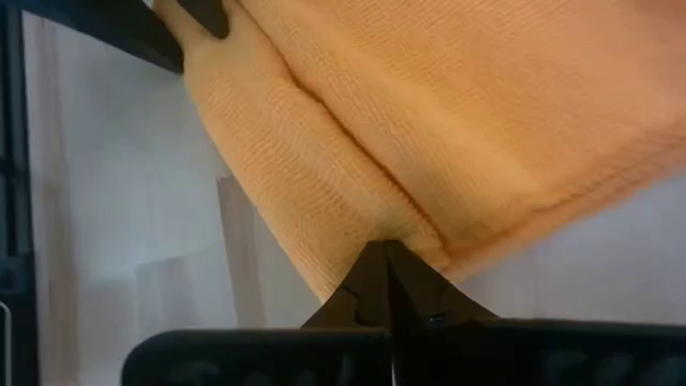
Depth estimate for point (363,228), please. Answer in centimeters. 10.9 centimeters.
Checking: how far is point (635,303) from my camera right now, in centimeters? 9.7 centimeters.
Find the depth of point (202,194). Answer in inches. 5.2 inches.
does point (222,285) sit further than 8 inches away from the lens No.
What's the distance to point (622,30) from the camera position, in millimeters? 104 millimeters.
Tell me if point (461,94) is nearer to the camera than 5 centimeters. No.
